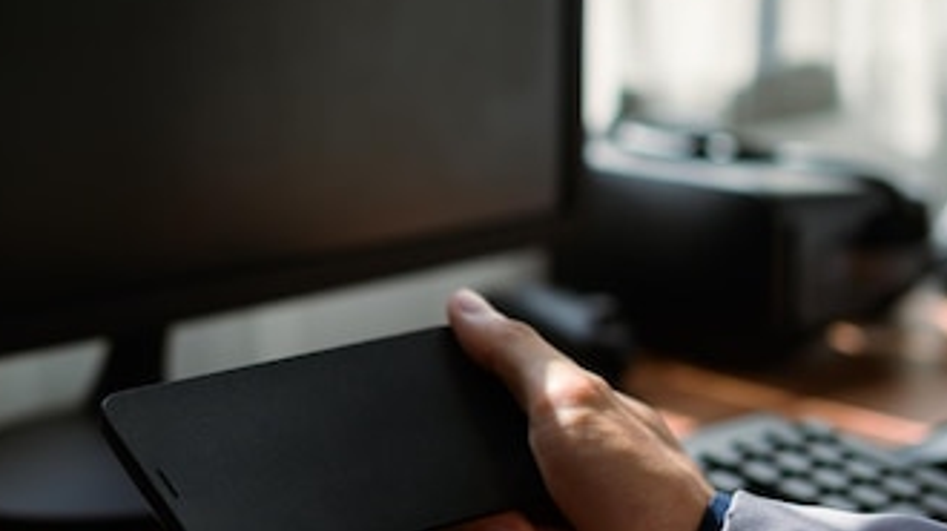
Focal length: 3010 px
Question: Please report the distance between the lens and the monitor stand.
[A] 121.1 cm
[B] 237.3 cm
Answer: A

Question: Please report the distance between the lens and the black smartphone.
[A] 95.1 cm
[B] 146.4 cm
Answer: A

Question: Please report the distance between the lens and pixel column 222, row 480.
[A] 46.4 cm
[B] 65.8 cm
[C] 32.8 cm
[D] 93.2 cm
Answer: D

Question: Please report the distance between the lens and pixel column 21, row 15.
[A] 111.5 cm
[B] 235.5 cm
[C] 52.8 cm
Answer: A

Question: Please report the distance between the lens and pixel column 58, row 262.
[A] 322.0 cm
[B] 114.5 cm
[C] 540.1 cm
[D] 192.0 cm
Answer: B

